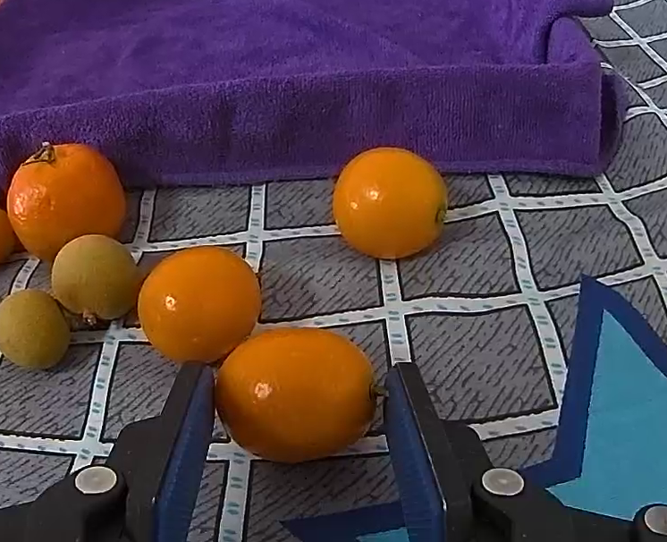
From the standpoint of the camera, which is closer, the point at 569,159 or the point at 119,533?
the point at 119,533

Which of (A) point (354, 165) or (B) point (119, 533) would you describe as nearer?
(B) point (119, 533)

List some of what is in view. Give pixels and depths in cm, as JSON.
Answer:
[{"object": "purple towel", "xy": [272, 49], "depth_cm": 26.1}, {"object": "small smooth orange", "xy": [294, 393], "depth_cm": 10.8}]

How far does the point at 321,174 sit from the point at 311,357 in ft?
0.321

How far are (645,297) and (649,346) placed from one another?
1.7cm

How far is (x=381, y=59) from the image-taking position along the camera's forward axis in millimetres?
236

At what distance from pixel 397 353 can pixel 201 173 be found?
3.90 inches

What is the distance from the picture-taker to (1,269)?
17.9 centimetres

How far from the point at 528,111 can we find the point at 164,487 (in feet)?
0.527

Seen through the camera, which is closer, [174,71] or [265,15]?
[174,71]

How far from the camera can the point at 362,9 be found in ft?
0.930

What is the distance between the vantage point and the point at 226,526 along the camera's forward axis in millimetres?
114

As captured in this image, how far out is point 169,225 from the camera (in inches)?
7.51

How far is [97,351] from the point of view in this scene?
0.154m

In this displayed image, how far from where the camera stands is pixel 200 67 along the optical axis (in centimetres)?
25.6

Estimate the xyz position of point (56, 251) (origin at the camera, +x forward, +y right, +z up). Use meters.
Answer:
(0.167, -0.092, 0.005)

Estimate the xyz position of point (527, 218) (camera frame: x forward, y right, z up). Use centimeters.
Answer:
(17.5, 6.4, 1.7)

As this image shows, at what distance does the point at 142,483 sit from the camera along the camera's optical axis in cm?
7.6
